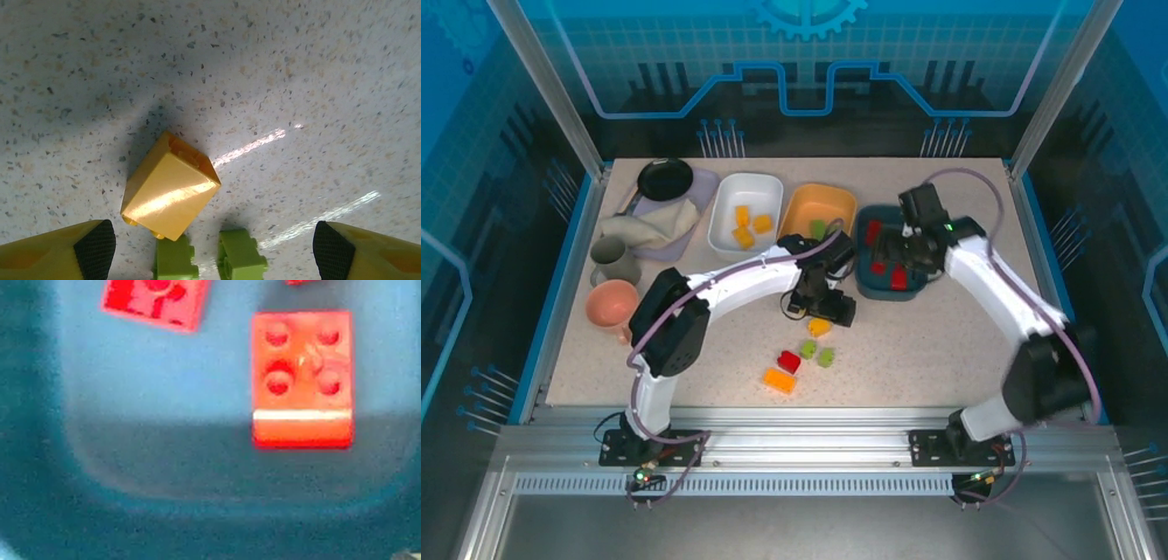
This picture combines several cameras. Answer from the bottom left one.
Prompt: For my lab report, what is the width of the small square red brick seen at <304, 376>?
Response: 3.2 cm

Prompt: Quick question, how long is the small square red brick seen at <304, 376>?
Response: 4.5 cm

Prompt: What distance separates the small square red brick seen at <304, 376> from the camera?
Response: 21.3 cm

